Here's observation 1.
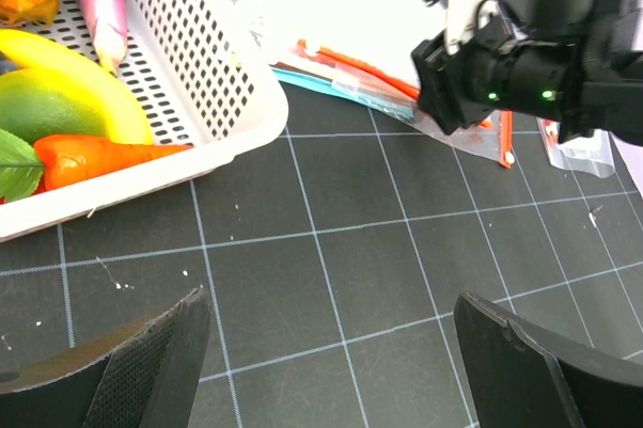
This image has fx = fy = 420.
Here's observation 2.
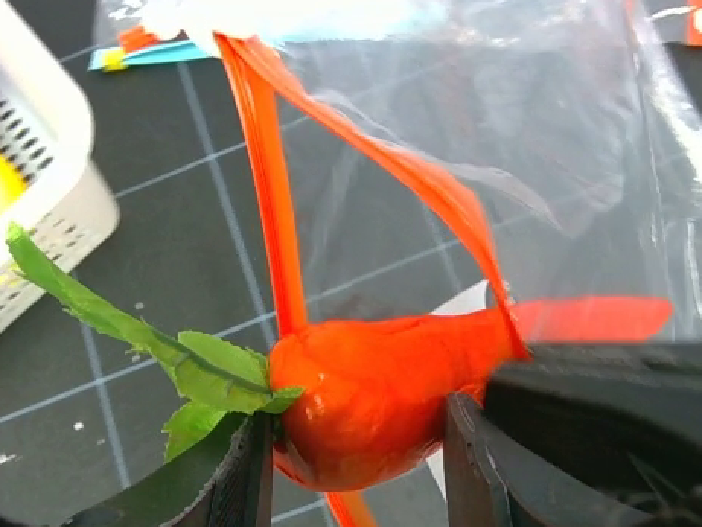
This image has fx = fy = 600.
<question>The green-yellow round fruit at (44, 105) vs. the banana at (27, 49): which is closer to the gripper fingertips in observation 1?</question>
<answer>the green-yellow round fruit</answer>
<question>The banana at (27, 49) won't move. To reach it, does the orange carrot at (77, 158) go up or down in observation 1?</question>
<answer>up</answer>
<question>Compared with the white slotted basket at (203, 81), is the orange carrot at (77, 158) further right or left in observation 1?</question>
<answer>left</answer>
